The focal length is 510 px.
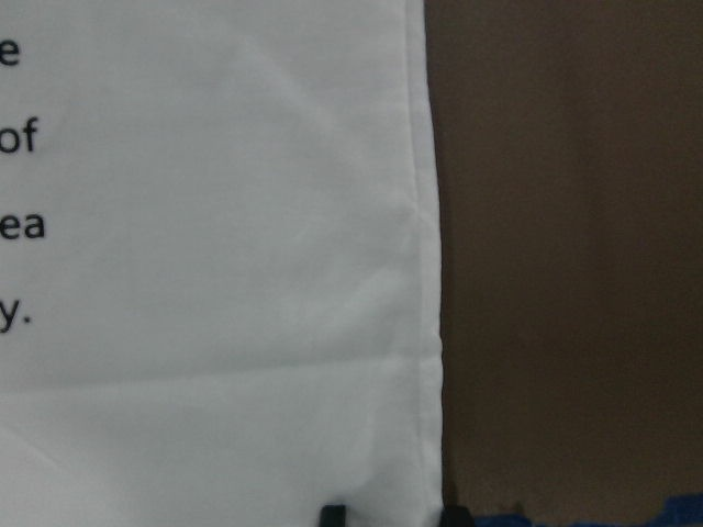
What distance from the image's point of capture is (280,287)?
138mm

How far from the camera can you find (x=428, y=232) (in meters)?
0.141

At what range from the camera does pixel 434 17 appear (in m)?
0.139

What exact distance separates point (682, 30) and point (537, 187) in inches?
2.44

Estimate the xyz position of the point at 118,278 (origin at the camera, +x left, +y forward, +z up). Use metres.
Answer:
(0.062, 0.135, -0.004)

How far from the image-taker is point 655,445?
6.03 inches

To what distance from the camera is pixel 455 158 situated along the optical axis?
0.468ft

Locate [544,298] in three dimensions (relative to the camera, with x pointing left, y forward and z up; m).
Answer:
(-0.055, 0.147, -0.010)

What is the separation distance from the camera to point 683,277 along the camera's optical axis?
150 mm

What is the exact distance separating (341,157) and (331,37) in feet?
0.104

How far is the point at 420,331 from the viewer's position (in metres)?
0.142

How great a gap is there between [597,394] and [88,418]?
0.472 ft

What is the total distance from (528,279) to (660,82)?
0.068 m

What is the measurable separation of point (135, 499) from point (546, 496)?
11.8cm

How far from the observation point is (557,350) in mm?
149

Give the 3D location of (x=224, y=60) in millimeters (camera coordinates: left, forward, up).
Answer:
(34, 133, 53)

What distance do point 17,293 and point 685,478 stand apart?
200 millimetres

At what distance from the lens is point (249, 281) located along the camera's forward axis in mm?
137
